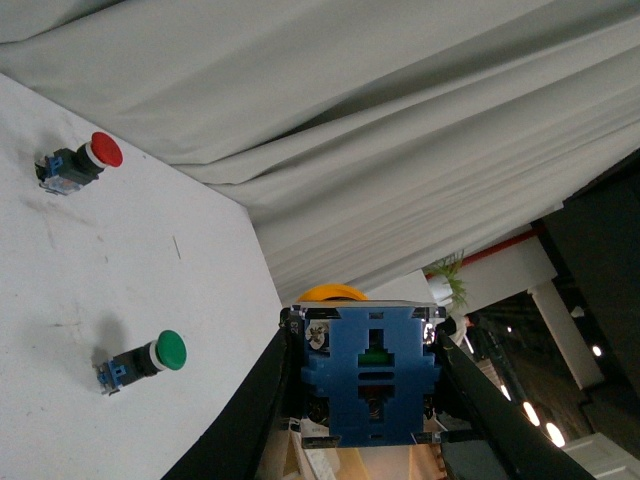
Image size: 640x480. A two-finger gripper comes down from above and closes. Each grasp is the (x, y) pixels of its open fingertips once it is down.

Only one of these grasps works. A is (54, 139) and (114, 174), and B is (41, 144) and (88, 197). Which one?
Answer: A

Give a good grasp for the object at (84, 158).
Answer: [[67, 133], [105, 184]]

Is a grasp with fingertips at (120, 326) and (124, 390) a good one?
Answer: No

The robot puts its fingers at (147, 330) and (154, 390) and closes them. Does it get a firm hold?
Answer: Yes

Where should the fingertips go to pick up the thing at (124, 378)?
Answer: [[136, 330], [158, 390]]

